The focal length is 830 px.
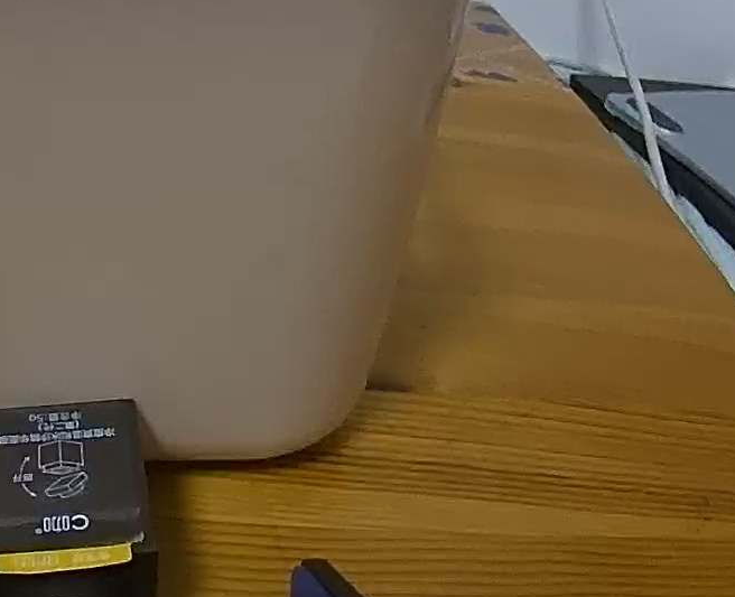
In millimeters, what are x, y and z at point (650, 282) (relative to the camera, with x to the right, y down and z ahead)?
(110, -8, 310)

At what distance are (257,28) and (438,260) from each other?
0.179 metres

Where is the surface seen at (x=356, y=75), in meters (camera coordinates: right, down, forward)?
(-0.001, -0.036, 0.132)

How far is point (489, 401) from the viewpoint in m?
0.235

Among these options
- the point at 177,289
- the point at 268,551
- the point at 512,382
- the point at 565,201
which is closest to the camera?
the point at 177,289

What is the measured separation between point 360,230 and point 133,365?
5.1 centimetres

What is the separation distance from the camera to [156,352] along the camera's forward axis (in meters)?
0.158

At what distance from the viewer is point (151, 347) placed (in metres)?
0.157

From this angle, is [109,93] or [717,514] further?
[717,514]

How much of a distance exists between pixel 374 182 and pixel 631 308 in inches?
6.82

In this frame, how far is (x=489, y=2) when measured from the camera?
25.80 inches

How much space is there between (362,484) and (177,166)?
9.9 cm

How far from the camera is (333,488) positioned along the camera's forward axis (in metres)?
0.197

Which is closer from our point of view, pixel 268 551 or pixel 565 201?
pixel 268 551

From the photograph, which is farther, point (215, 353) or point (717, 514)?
point (717, 514)

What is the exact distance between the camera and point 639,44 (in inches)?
27.28

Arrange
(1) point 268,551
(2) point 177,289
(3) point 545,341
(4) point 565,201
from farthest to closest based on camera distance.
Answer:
(4) point 565,201 > (3) point 545,341 > (1) point 268,551 > (2) point 177,289

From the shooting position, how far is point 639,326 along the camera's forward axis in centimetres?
28.3

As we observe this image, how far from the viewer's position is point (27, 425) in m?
0.151

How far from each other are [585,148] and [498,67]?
0.110 metres

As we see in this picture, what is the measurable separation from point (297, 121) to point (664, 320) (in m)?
0.200

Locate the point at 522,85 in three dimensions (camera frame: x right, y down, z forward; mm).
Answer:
(95, -124, 479)

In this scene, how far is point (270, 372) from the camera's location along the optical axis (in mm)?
169
